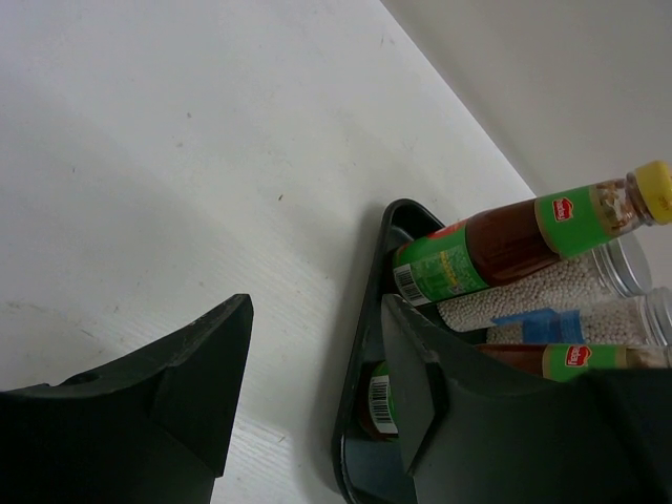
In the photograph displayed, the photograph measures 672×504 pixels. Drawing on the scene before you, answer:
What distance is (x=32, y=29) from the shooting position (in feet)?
0.703

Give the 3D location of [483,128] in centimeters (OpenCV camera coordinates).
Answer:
(21.9, -18.2, 57.3)

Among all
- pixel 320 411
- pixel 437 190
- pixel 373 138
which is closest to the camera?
pixel 320 411

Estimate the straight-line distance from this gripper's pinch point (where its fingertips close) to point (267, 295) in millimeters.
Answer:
113

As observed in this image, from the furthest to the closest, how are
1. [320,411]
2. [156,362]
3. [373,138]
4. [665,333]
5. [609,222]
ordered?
[373,138], [665,333], [320,411], [609,222], [156,362]

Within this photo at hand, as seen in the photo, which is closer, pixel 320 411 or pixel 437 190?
pixel 320 411

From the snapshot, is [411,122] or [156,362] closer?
[156,362]

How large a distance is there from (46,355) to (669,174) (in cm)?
31.1

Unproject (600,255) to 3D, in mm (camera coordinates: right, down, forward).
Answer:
(180, -1, 268)

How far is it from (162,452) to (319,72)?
354 mm

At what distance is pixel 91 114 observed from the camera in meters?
0.221

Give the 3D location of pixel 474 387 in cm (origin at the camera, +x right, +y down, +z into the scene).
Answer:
(2.2, 2.0, 6.3)

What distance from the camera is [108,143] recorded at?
222 mm

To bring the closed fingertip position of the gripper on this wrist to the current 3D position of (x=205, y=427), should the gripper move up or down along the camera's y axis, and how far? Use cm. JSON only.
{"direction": "down", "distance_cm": 2.5}

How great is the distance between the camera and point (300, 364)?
0.257 m

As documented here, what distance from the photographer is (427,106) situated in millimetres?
481

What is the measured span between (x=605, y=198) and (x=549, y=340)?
17.6 centimetres

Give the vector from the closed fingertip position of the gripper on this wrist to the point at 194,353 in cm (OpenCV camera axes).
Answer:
(-2.5, 0.5, -5.7)

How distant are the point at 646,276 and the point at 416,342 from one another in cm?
27.6

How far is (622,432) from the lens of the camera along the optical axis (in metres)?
0.032

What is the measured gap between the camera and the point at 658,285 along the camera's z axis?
717 millimetres

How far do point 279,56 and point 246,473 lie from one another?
0.306 metres

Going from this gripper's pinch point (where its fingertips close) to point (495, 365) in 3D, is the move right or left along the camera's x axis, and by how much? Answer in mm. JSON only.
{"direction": "right", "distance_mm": 38}

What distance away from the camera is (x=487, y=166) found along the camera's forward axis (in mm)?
541

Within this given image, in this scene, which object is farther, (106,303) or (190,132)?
(190,132)

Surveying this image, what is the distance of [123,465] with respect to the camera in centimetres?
6.3

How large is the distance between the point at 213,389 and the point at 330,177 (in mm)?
247
